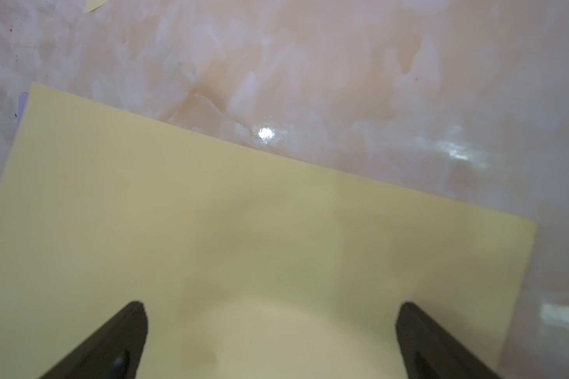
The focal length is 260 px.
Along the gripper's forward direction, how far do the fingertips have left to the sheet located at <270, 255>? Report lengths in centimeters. 3.7 centimeters
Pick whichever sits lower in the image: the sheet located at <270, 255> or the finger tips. the finger tips
